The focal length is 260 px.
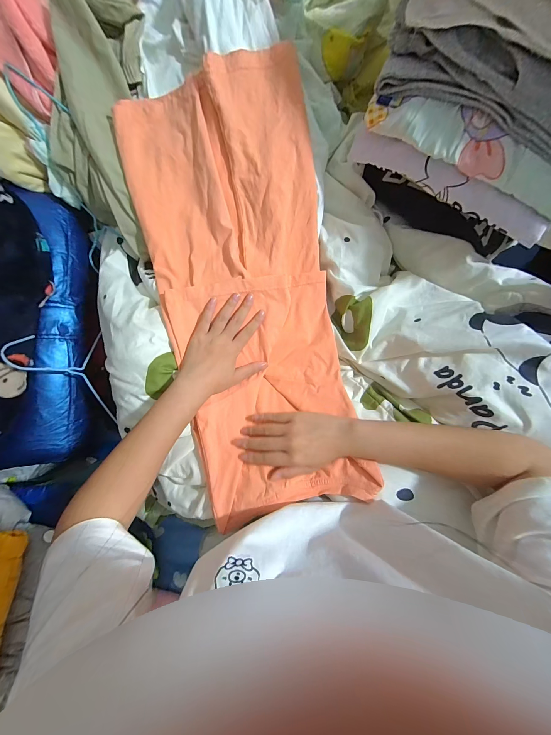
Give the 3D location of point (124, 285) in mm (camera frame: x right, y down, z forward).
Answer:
(-247, -134, 432)

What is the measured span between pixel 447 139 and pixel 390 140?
6.8cm

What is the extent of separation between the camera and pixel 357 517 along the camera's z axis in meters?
0.324

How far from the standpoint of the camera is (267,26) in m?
0.361

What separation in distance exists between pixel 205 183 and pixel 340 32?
310 mm

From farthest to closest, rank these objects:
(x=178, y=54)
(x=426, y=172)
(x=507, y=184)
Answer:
(x=178, y=54) → (x=426, y=172) → (x=507, y=184)

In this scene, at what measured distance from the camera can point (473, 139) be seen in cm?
29.0

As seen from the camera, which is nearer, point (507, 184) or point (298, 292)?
point (507, 184)

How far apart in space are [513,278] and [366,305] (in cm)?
19.7

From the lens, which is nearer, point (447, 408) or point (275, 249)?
point (447, 408)

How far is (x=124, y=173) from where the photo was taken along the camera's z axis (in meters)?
0.392

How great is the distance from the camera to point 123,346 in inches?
14.87

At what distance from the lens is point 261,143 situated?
379 millimetres

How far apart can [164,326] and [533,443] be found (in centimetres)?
49.0

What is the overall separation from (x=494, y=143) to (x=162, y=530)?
0.825m

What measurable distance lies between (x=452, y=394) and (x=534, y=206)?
231 mm

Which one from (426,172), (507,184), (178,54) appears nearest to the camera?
(507,184)

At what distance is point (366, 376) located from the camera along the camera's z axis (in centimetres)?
45.5

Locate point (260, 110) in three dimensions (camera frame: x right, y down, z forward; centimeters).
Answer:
(-2.1, -36.0, 37.1)

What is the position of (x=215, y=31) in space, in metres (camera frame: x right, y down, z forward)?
(-0.079, -0.443, 0.349)

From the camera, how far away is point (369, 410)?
42.1cm

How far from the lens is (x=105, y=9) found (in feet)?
1.202

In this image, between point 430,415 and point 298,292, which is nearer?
point 430,415
